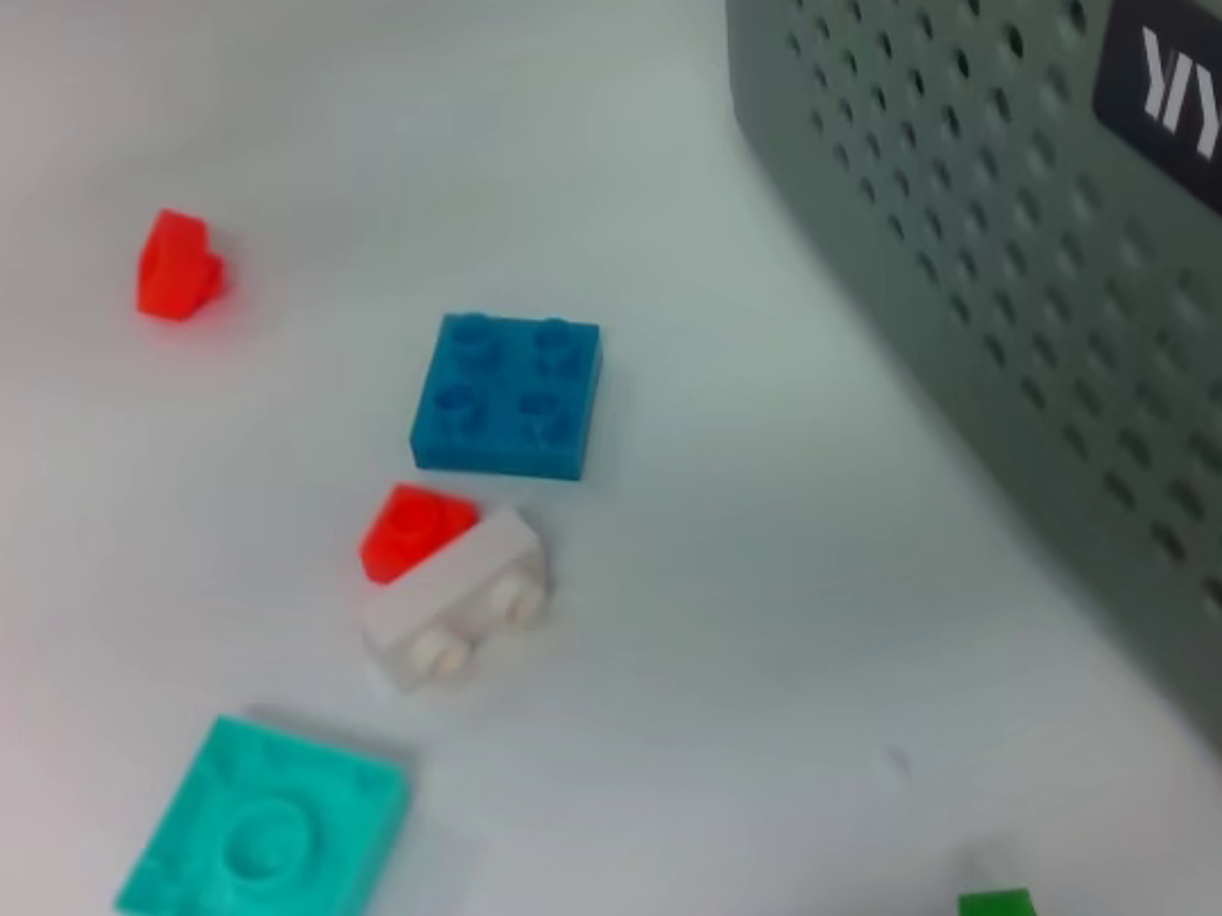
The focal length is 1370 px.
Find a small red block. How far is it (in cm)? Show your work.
Position in the image: (416, 520)
Opposite edges: (361, 558), (448, 497)
Span in pixels = √((448 − 361)² + (558 − 497)²) = 106 px
Real span ≈ 1.8 cm
Depth = focal length × real span / span in pixels = 1370 × 1.8 / 106 = 23.3 cm
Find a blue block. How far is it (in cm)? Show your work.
Position in the image: (506, 395)
Opposite edges: (424, 389), (593, 402)
Span in pixels = √((593 − 424)² + (402 − 389)²) = 169 px
Real span ≈ 3.2 cm
Depth = focal length × real span / span in pixels = 1370 × 3.2 / 169 = 25.9 cm
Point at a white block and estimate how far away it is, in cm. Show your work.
Position in the image: (481, 586)
Opposite edges: (378, 661), (542, 546)
Span in pixels = √((542 − 378)² + (661 − 546)²) = 200 px
Real span ≈ 3.2 cm
Depth = focal length × real span / span in pixels = 1370 × 3.2 / 200 = 21.9 cm
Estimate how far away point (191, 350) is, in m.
0.28
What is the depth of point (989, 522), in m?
0.24
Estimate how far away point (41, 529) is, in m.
0.25
